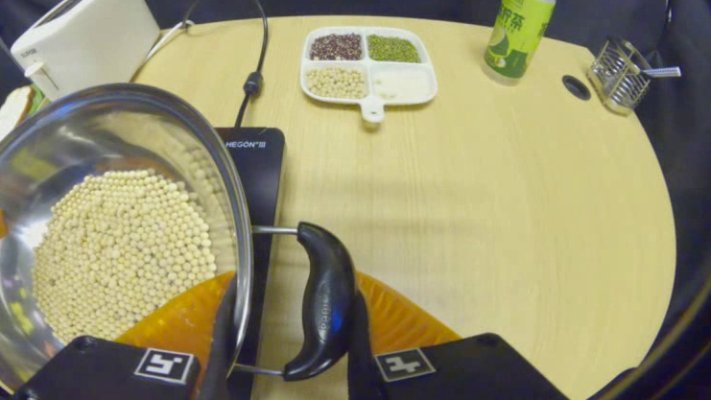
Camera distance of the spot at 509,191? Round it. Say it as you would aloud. eleven inches
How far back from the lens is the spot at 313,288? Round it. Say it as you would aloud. five inches
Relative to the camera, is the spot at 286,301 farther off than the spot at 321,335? yes
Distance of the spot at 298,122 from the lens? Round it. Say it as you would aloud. twelve inches
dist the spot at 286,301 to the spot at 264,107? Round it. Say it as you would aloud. nine inches
